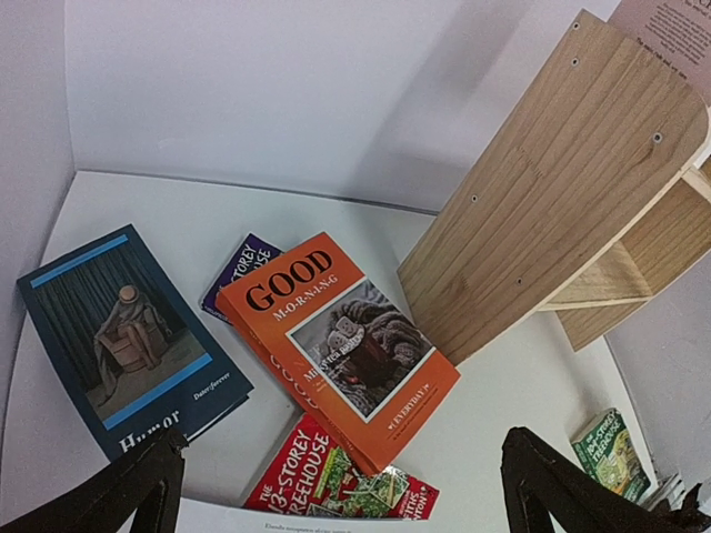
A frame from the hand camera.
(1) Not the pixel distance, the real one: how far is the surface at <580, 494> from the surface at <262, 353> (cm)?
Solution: 38.5
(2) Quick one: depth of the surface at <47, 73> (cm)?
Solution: 33.5
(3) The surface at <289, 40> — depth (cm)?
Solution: 45.7
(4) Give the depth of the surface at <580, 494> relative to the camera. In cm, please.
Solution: 5.6
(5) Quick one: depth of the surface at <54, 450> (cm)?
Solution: 28.4
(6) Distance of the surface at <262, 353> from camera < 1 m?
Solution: Yes.
